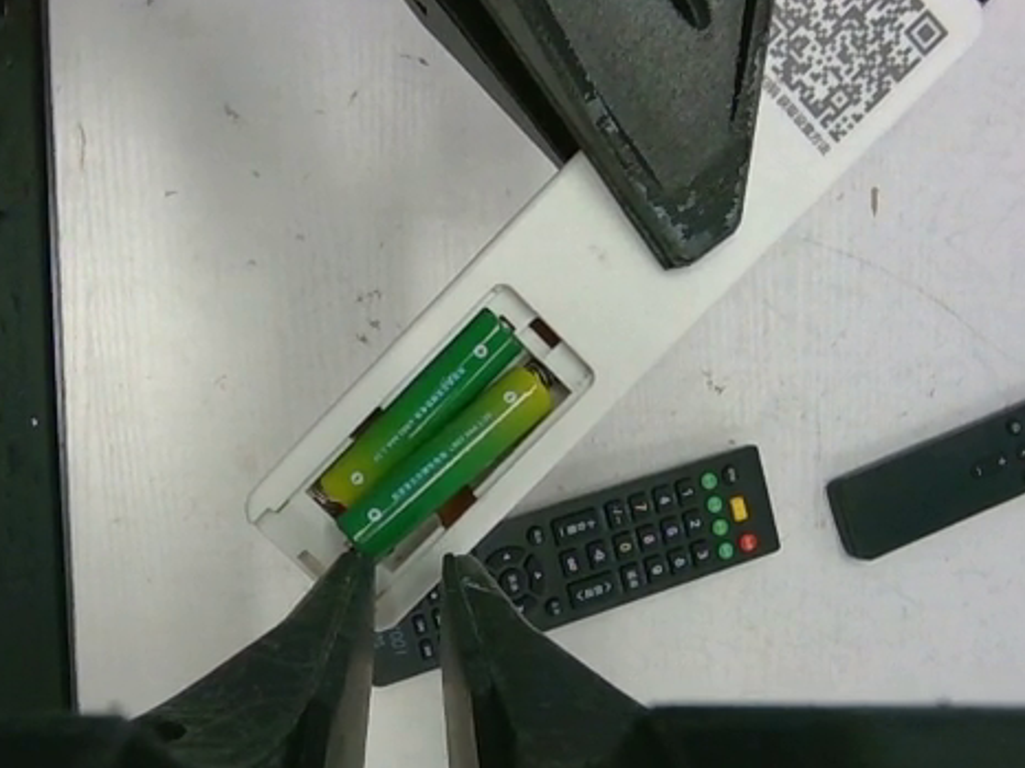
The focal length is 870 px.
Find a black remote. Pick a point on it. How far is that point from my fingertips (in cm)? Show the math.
Where the fingertips would meet: pixel (404, 575), depth ~ 14.9 cm
Black remote: pixel (986, 463), depth ~ 38.3 cm
Ahead = object depth - fingertip depth = 38.3 - 14.9 = 23.4 cm
Right of the fingertips ~ 25.5 cm
Down from the fingertips ~ -2.0 cm
Straight-line distance = sqrt(ahead**2 + right**2 + down**2) = sqrt(23.4**2 + 25.5**2 + (-2.0)**2) = 34.7 cm
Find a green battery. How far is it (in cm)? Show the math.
Location: (478, 436)
Edge pixels: (352, 543), (544, 381)
Span in the image = sqrt((544 - 352)**2 + (543 - 381)**2) = 251 px
Real span ~ 4.2 cm
Distance = focal length * real span / span in the image = 870 * 4.2 / 251 = 14.6 cm
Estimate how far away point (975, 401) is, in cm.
39.5
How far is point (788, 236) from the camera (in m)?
0.377
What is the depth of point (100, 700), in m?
0.327
